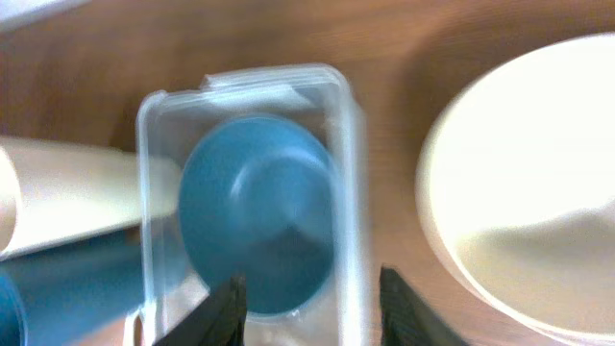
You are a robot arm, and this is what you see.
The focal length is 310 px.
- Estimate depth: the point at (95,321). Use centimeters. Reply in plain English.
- It's about 28.0 cm away.
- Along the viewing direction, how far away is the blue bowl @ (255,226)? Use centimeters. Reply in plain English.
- It's 30.4 cm away.
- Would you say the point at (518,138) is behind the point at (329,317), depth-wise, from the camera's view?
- no
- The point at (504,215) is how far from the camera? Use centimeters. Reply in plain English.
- 23.5 cm, roughly.
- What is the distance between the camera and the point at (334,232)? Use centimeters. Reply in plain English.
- Looks like 27.6 cm.
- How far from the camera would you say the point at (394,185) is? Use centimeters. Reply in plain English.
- Looks like 27.0 cm.
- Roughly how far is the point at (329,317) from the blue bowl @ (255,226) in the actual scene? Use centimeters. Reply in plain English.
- Approximately 11.3 cm.
